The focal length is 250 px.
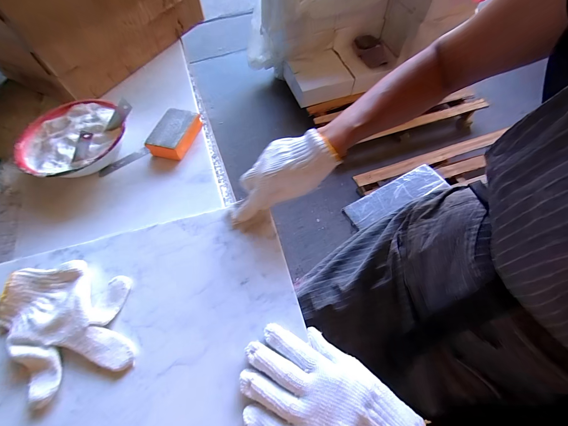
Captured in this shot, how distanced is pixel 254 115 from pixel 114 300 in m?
1.51

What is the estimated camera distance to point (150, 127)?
494 mm

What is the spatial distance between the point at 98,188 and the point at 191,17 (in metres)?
0.50

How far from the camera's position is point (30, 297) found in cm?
29.9

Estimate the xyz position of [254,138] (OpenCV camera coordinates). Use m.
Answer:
(-0.181, -0.463, 1.578)

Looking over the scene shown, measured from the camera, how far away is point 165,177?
16.67 inches

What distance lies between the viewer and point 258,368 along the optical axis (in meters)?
0.27

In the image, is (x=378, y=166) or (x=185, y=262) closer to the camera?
(x=185, y=262)

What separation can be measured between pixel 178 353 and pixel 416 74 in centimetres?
43.6

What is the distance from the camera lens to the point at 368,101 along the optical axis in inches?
13.06

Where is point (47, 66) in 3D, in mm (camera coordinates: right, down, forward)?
(-414, -256, 444)

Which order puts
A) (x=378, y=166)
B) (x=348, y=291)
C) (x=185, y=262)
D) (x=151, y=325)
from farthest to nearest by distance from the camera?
1. (x=378, y=166)
2. (x=348, y=291)
3. (x=185, y=262)
4. (x=151, y=325)

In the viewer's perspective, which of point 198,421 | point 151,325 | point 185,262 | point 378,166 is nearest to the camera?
point 198,421

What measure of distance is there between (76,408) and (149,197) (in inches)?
10.66

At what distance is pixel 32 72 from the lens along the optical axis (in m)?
0.48

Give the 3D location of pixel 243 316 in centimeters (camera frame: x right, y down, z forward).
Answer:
(-4.8, 12.4, 30.2)

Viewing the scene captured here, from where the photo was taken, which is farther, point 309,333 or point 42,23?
point 42,23

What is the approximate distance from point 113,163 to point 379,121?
0.44m

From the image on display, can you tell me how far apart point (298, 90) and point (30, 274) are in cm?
132.9

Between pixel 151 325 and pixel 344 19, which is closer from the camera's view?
pixel 151 325

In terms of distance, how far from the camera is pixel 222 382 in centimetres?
26.9

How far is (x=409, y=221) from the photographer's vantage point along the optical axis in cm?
40.8

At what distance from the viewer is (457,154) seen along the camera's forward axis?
1262 millimetres
